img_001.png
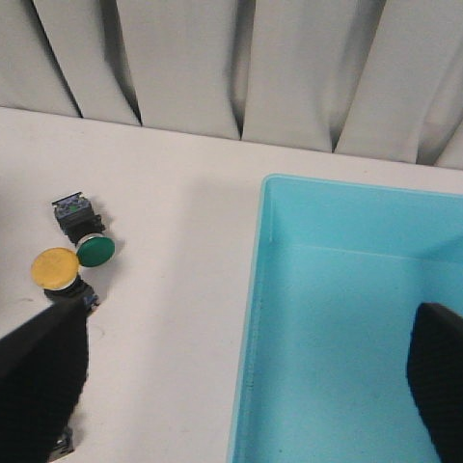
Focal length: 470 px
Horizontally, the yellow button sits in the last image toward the left.
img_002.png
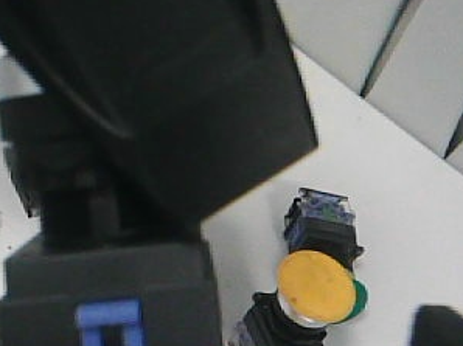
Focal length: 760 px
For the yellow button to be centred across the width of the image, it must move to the left.
